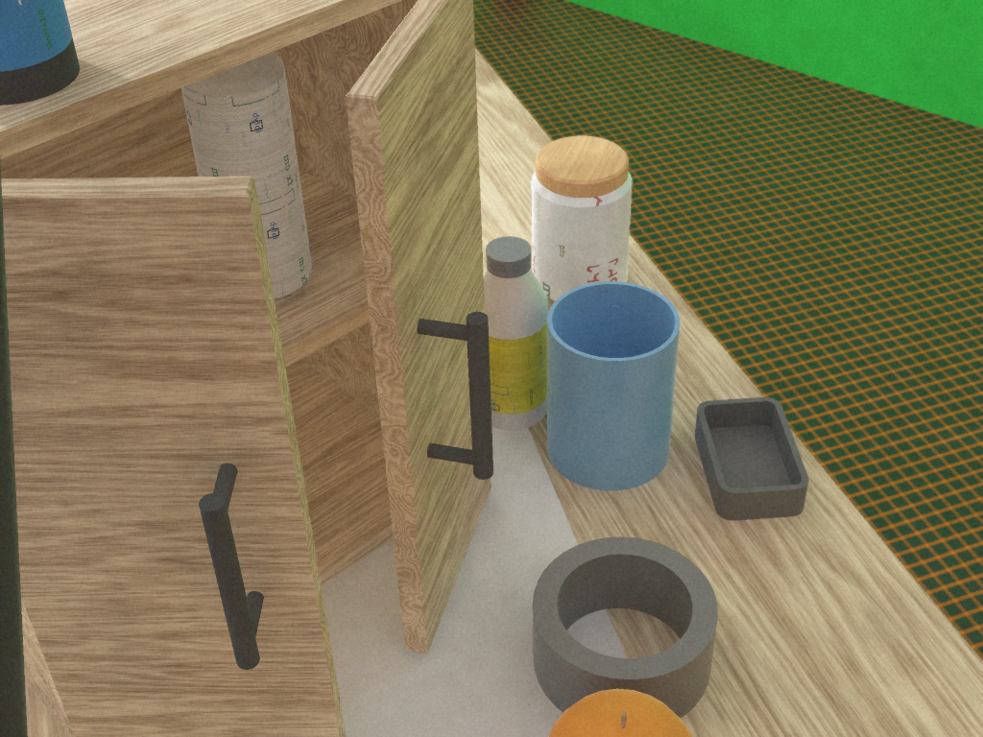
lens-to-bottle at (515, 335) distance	867 mm
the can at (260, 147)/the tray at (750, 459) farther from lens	The tray
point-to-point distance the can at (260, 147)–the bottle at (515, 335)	259 mm
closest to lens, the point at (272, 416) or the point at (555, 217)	The point at (272, 416)
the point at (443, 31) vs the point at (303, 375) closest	The point at (443, 31)
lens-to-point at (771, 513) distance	846 mm
